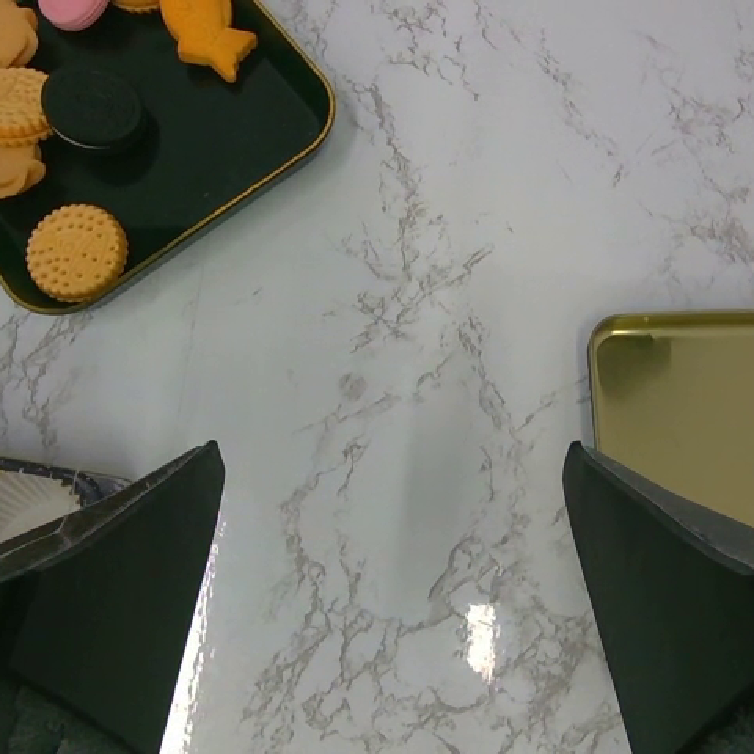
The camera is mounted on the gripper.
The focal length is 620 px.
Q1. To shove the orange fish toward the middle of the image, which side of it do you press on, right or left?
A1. Left

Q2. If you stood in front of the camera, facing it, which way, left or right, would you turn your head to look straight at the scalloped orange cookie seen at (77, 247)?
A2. Right

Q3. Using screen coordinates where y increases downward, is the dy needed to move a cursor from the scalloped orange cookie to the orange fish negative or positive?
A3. Negative

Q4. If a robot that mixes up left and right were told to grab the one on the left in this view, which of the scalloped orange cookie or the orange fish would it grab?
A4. The orange fish

